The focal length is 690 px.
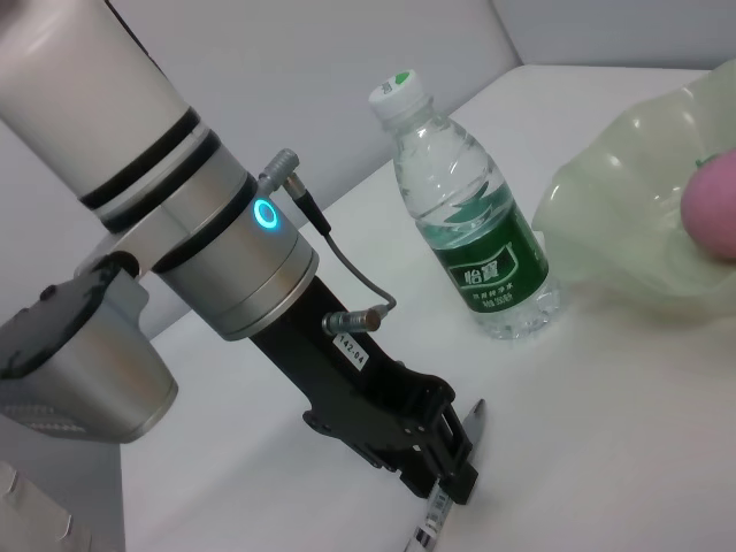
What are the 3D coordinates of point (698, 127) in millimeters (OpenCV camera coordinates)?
(212, -99, 461)

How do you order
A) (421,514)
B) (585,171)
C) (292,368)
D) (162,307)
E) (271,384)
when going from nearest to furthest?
(292,368) < (421,514) < (585,171) < (271,384) < (162,307)

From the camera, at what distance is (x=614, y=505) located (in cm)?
31.8

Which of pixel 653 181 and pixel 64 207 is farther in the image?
pixel 64 207

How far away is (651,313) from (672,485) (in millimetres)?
118

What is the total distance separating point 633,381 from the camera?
369 mm

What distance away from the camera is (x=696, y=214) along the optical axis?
0.381 metres

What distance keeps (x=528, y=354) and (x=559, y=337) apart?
2.1 cm

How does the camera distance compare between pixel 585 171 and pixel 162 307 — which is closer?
pixel 585 171

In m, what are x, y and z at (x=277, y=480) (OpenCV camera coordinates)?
(-0.065, 0.135, 0.467)

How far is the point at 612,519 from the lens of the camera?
313mm

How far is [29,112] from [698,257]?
351 mm

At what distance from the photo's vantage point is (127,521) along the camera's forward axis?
528mm

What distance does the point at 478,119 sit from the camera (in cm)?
78.7

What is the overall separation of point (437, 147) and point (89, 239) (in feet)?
1.631

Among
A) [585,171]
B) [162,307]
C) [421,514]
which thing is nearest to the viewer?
[421,514]

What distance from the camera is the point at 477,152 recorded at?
0.400 m

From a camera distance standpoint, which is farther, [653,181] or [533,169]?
[533,169]

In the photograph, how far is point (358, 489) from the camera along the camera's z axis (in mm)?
417

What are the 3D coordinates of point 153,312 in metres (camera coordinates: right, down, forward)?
(-0.255, 0.039, 0.803)

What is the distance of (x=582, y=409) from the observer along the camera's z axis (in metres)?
0.373

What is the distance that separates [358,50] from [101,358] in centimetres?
64.8

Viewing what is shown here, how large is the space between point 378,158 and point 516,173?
10.19 inches
